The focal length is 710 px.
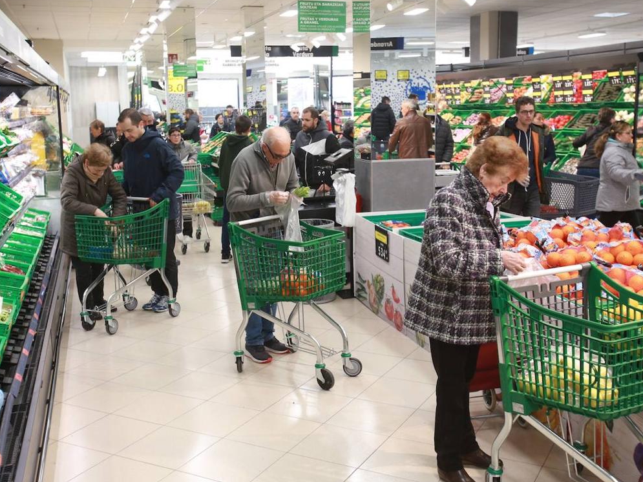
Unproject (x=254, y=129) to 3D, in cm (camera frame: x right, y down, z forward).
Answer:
(-160, -266, 1682)

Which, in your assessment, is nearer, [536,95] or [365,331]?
[365,331]

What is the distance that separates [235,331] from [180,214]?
1.93 m

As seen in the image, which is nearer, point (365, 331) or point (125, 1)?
point (365, 331)

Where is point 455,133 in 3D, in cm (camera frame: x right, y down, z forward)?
(303, -244, 1609)

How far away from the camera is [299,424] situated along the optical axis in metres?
4.02

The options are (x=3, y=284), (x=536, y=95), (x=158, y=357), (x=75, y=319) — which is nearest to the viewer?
(x=3, y=284)

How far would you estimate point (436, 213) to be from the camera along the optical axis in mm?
3034

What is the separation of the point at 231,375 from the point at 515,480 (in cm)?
210

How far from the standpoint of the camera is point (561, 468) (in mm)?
3433

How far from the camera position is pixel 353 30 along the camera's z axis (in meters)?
7.22

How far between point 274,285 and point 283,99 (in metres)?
25.6

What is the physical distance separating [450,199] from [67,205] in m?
3.57

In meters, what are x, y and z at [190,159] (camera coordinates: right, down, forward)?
(-1.83, -1.15, 9.89)

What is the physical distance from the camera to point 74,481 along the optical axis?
3395 millimetres

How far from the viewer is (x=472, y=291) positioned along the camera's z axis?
3.07m

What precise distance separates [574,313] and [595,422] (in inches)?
19.6

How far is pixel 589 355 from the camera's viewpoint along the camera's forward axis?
8.59 feet

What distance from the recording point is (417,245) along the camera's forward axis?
4.90m

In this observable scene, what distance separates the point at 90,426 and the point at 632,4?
16.3 m

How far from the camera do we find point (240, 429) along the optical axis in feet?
13.0

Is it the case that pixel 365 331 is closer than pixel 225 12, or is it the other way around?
pixel 365 331

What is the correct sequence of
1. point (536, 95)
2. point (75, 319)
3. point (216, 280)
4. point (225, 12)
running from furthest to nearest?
point (225, 12) → point (536, 95) → point (216, 280) → point (75, 319)
